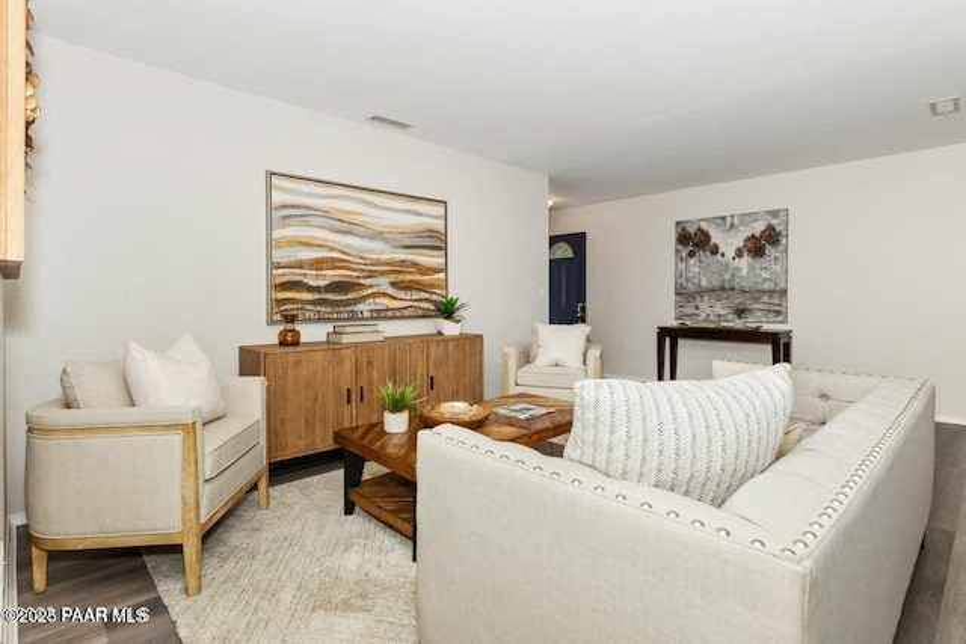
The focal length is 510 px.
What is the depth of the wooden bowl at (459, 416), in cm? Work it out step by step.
Edges: (420, 413), (489, 416)
Physical span ≈ 33.5 cm
Span in the image = sqrt((489 - 420)^2 + (416 - 413)^2) = 69 px
Depth = focal length * physical span / span in the image = 510 * 33.5 / 69 = 247.6 cm
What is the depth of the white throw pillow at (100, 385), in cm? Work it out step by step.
Edges: (60, 385), (126, 385)
Physical span ≈ 26.0 cm
Span in the image = 126 - 60 = 66 px
Depth = focal length * physical span / span in the image = 510 * 26.0 / 66 = 200.9 cm
